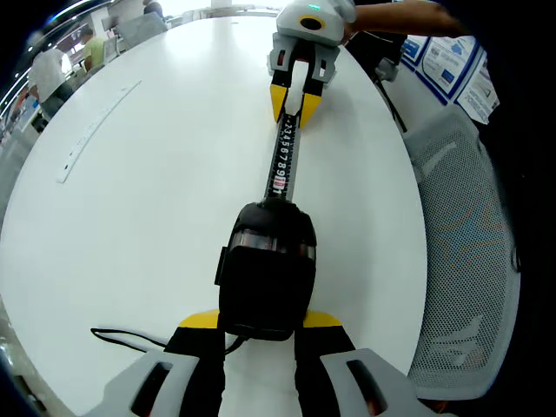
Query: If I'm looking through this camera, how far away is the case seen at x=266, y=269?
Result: 3.0 inches.
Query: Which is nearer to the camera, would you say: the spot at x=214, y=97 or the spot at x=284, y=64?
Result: The spot at x=284, y=64.
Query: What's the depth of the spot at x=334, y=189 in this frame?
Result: 7.7 inches.
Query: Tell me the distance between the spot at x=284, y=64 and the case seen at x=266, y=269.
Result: 9.2 inches.
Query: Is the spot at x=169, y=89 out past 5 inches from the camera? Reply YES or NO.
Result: YES.
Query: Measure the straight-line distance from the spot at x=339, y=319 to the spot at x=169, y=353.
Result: 5.8 inches.
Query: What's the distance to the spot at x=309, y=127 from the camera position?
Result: 8.9 inches.
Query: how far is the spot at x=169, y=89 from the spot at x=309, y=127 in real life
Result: 11.0 inches.
